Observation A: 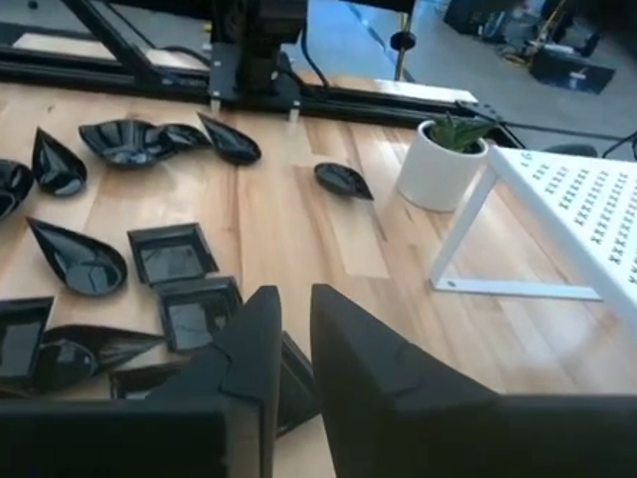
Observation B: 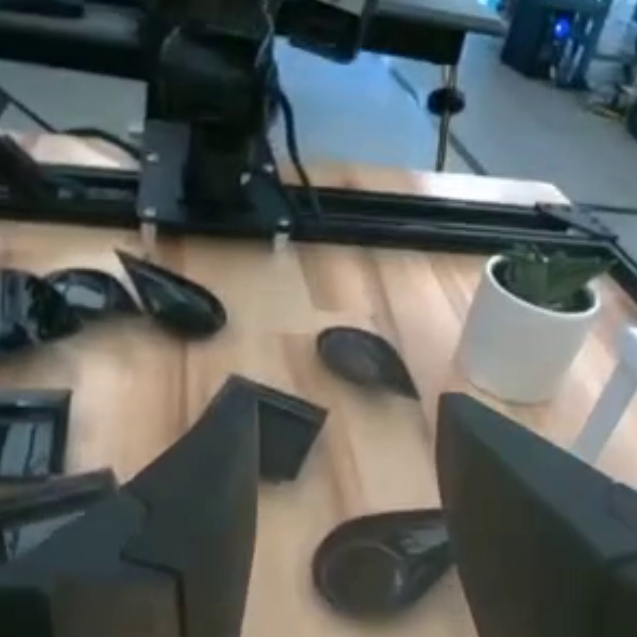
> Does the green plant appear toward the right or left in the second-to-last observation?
right
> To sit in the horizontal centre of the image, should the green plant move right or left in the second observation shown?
left
